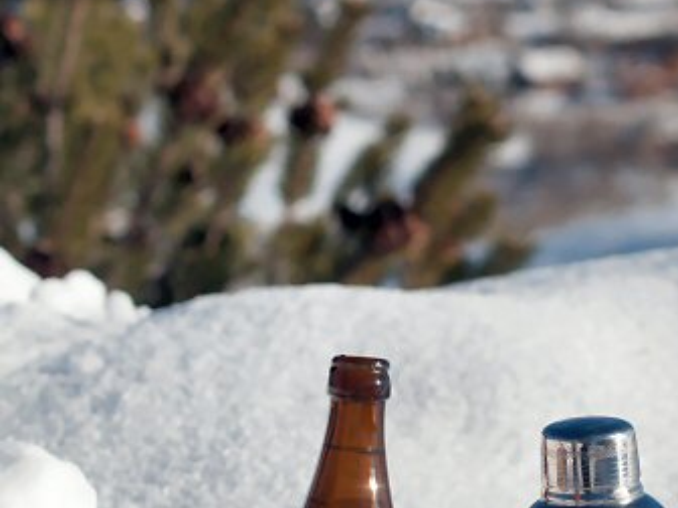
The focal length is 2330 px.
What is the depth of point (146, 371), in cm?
135.3
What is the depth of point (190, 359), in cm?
136.0
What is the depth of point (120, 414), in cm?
132.3
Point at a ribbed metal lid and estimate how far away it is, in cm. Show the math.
Pixel: (590, 460)
Endpoints: (543, 462), (636, 458)
Apparent span = sqrt((636 - 543)^2 + (462 - 458)^2) = 93 px
True span: about 4.1 cm
Depth = focal length * true span / apparent span = 2330 * 4.1 / 93 = 102.7 cm
